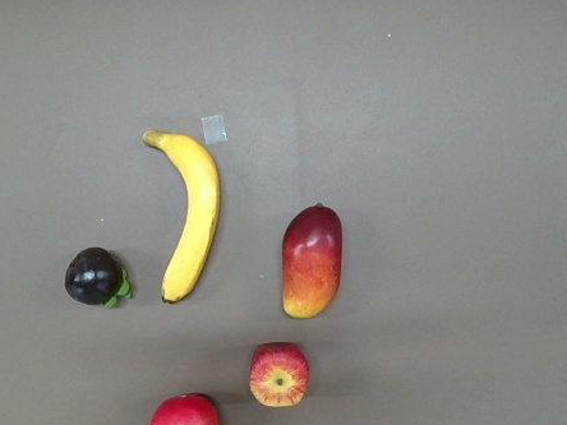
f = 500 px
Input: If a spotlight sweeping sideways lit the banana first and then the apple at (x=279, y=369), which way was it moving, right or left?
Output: Right
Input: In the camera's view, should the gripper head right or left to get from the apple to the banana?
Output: Left
